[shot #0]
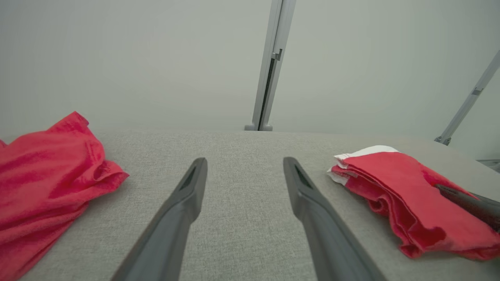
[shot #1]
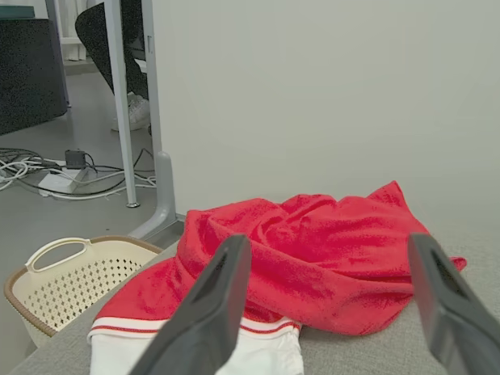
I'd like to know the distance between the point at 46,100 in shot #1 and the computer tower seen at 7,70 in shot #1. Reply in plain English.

Straight-line distance, the point at 46,100 in shot #1 to the computer tower seen at 7,70 in shot #1: 0.275 m.

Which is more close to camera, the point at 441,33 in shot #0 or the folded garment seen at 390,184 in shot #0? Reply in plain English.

For the point at 441,33 in shot #0 versus the folded garment seen at 390,184 in shot #0, closer to the camera is the folded garment seen at 390,184 in shot #0.

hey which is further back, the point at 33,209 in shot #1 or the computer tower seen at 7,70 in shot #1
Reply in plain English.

Of the point at 33,209 in shot #1 and the computer tower seen at 7,70 in shot #1, the more distant from the viewpoint is the computer tower seen at 7,70 in shot #1.

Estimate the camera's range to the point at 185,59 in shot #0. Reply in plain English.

The camera's distance to the point at 185,59 in shot #0 comes out to 0.562 m.

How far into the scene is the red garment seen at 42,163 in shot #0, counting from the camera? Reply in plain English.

The distance from the camera to the red garment seen at 42,163 in shot #0 is 0.174 m.

